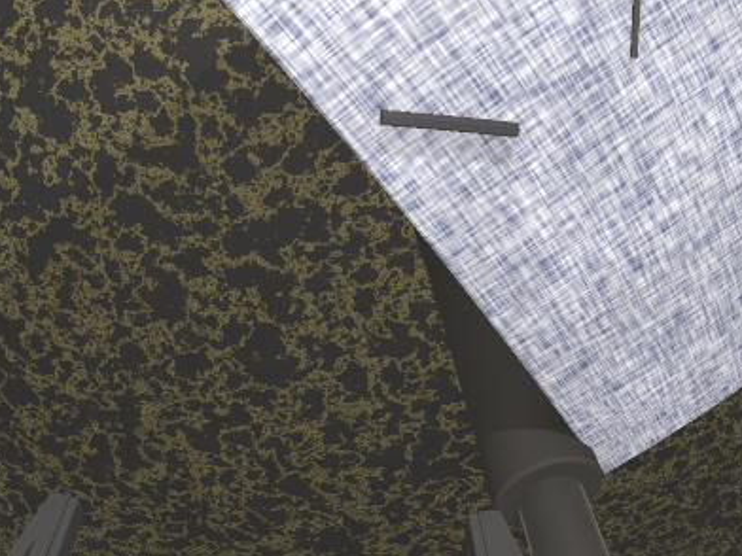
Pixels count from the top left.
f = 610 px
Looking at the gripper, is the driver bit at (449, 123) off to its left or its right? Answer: right
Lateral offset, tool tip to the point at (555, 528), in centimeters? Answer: 16.5 to the right
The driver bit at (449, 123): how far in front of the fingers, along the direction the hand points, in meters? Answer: 0.223
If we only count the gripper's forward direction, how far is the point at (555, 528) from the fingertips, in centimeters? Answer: 17.2
